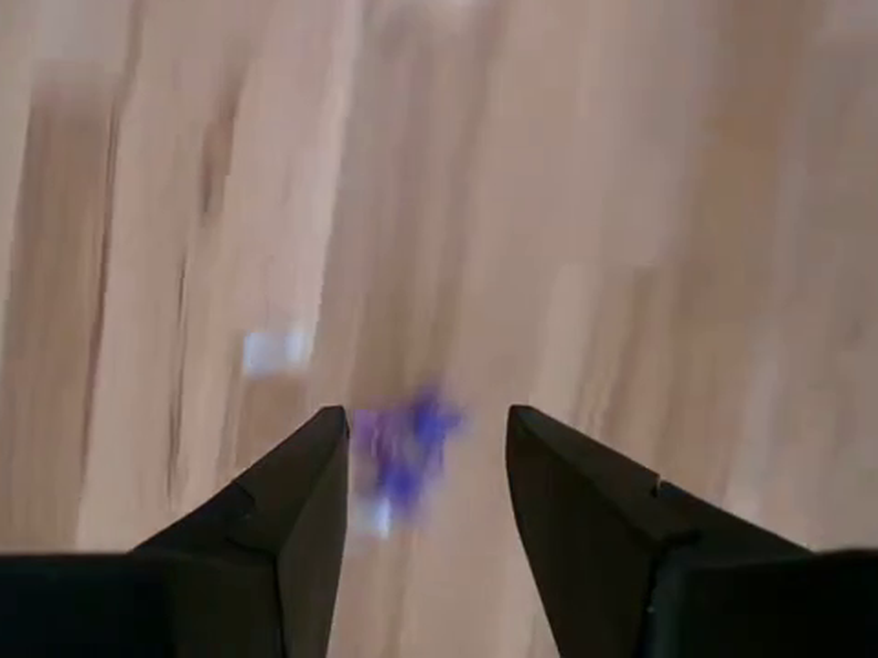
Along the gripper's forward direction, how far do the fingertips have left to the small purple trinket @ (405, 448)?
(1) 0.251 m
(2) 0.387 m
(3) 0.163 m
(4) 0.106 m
4
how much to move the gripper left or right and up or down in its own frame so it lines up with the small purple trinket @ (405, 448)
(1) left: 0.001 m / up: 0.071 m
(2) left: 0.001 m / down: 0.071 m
2
